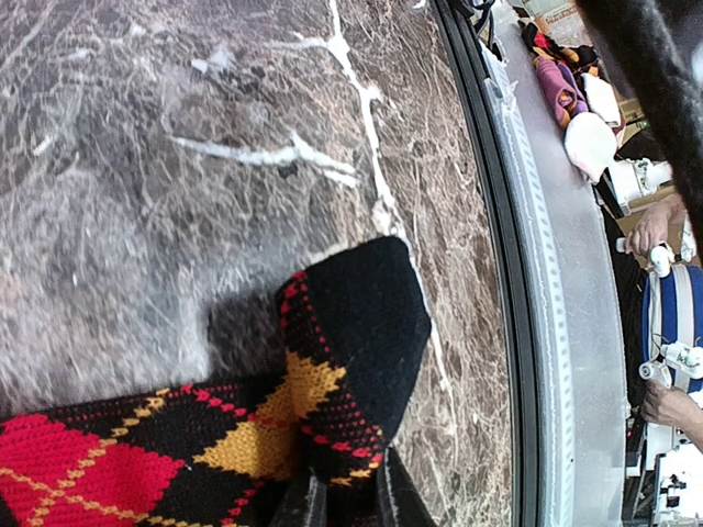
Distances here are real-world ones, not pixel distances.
Distance (the spot at pixel (374, 451), the spot at pixel (549, 355)): 21.4 centimeters
depth diff the spot at pixel (521, 101) - the spot at pixel (549, 355): 11.2 centimeters
the spot at pixel (343, 24) depth: 16.3 centimeters
measured distance the spot at pixel (58, 59) to the spot at pixel (343, 24): 13.6 centimeters
the spot at pixel (209, 213) z distance from camera: 9.8 centimeters
